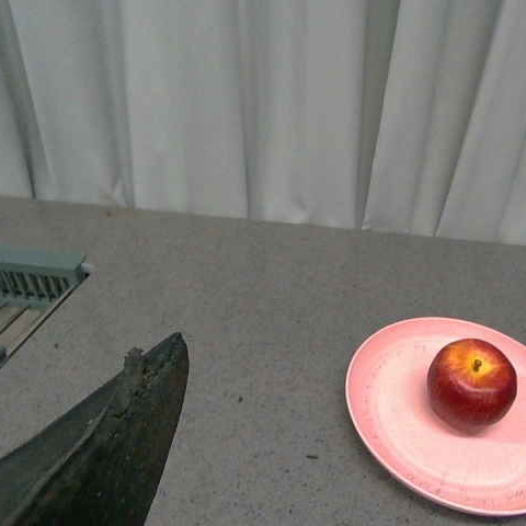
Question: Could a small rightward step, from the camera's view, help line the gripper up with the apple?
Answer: yes

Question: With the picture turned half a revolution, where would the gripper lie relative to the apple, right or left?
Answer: right

